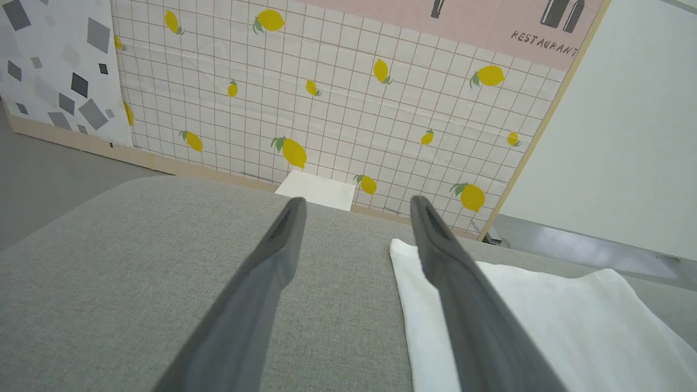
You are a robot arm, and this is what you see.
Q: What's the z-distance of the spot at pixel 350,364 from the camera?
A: Approximately 194 millimeters
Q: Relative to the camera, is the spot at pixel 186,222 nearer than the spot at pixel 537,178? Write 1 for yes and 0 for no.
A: 1
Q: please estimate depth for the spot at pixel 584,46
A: Approximately 635 millimeters
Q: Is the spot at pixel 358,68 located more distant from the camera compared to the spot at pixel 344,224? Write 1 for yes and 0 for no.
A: 1
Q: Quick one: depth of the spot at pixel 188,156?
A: Approximately 933 millimeters
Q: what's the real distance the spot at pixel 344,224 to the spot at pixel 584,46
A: Approximately 769 millimeters
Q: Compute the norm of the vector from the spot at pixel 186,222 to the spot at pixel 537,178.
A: Approximately 1138 millimeters
